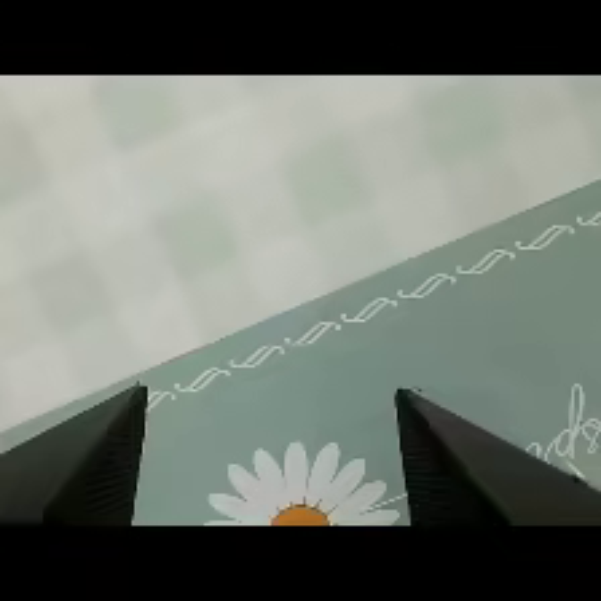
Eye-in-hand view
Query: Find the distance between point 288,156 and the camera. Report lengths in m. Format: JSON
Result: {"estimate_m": 0.352}
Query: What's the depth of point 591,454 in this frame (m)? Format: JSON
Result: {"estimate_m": 0.386}
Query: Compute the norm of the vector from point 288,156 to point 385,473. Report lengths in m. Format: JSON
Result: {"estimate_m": 0.194}
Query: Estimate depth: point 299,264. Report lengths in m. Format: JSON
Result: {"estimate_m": 0.363}
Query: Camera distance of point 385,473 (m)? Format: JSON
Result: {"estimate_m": 0.387}
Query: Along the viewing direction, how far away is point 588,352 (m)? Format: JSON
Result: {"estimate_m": 0.374}
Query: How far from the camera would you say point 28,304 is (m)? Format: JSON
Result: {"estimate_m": 0.367}
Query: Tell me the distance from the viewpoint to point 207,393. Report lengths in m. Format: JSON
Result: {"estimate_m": 0.377}
